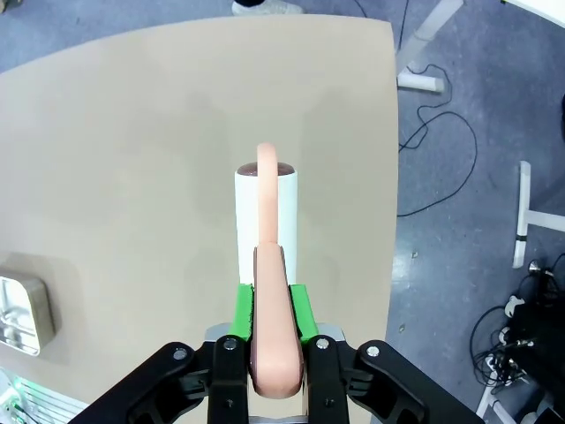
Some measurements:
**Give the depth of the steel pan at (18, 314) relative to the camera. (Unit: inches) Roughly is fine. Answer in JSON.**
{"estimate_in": 16}

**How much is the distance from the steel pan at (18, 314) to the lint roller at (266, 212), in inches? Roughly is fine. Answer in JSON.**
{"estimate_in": 22}

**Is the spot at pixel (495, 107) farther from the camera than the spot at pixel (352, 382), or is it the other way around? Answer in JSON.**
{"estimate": "spot at pixel (495, 107)"}

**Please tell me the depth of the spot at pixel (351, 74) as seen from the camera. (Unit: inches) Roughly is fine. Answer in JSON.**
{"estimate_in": 14}

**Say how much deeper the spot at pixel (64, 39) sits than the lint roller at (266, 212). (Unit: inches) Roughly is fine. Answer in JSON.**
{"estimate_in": 39}

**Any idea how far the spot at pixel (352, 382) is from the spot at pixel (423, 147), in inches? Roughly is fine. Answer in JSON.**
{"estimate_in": 47}

